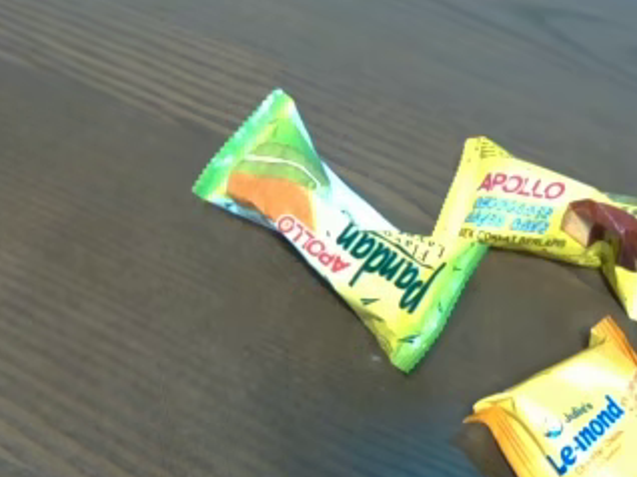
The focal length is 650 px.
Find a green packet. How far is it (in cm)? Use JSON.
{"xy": [397, 273], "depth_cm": 24.0}
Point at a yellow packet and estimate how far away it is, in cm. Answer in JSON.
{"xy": [593, 427], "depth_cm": 21.9}
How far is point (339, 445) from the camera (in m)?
0.23
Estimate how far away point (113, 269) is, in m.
0.26
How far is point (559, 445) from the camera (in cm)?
21.7
